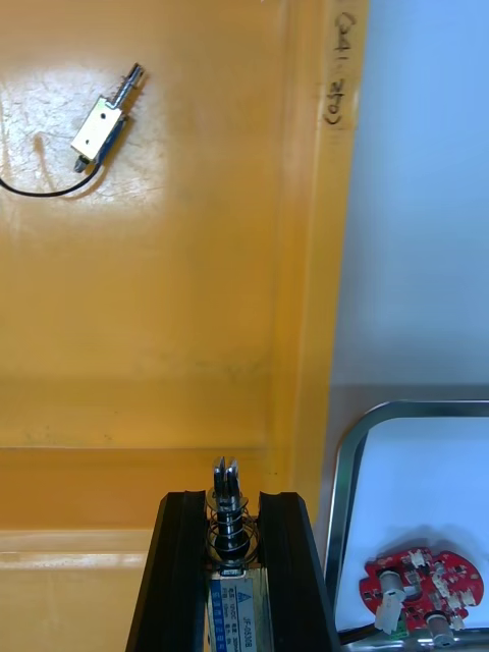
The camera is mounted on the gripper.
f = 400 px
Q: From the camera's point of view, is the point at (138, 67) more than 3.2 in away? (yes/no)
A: Yes
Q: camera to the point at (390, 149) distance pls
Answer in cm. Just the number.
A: 22.5
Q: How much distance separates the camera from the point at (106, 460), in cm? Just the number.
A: 26.6
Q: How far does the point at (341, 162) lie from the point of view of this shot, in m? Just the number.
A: 0.162
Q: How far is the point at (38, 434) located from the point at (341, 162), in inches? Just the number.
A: 9.8
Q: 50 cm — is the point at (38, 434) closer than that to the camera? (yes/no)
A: Yes
